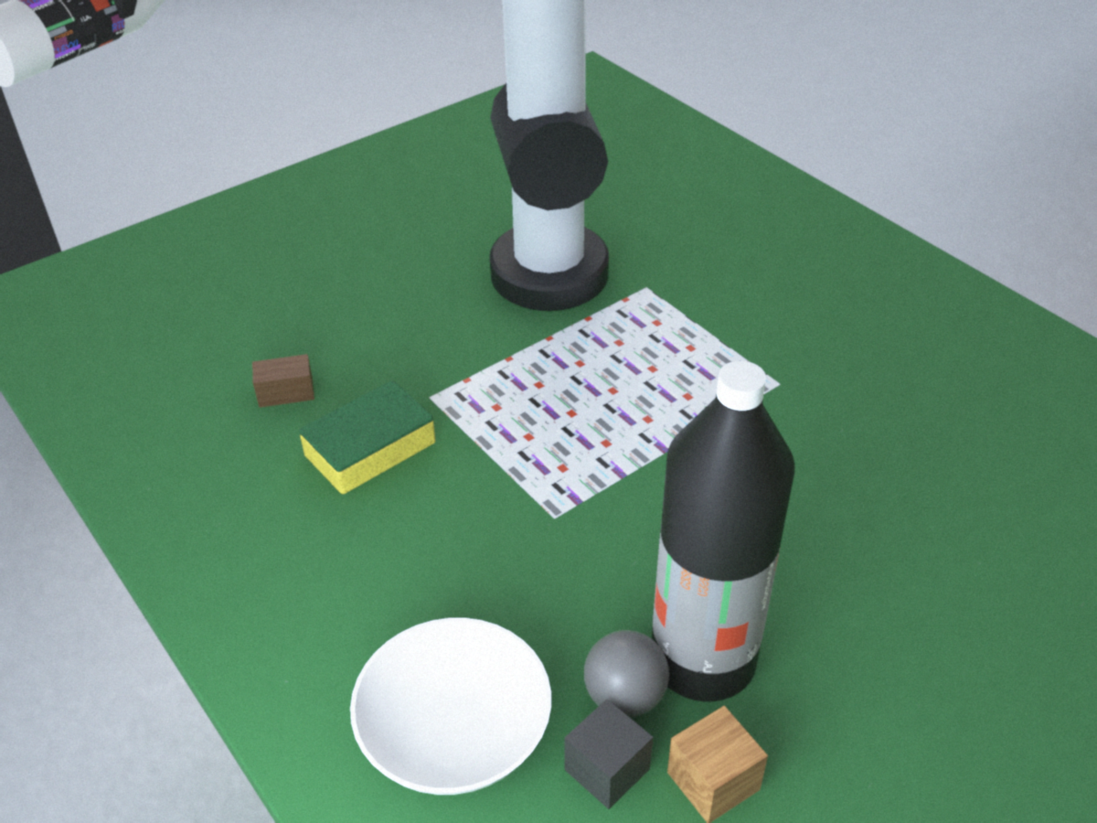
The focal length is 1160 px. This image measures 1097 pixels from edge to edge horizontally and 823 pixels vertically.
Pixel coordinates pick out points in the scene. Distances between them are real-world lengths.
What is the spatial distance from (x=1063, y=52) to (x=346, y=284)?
2579 mm

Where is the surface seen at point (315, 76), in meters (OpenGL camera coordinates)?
(-0.623, 0.897, -3.099)

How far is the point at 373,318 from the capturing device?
1.29 metres

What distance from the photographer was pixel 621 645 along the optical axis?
890mm

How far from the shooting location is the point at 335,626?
0.99m

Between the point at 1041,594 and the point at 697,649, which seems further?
the point at 1041,594

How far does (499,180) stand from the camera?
4.883 ft

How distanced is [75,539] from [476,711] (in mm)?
1254

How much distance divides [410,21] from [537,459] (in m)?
2.52

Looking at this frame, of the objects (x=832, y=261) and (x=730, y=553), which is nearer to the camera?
(x=730, y=553)

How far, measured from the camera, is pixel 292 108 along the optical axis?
297.6cm

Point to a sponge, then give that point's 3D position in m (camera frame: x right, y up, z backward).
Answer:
[367, 436], at (-0.172, -0.024, -1.101)

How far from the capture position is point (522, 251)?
4.211ft

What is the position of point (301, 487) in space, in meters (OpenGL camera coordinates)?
(-0.236, -0.073, -1.103)

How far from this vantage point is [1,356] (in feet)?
4.09

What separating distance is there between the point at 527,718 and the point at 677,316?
0.54 metres

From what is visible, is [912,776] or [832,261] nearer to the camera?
[912,776]

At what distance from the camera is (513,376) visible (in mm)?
1215
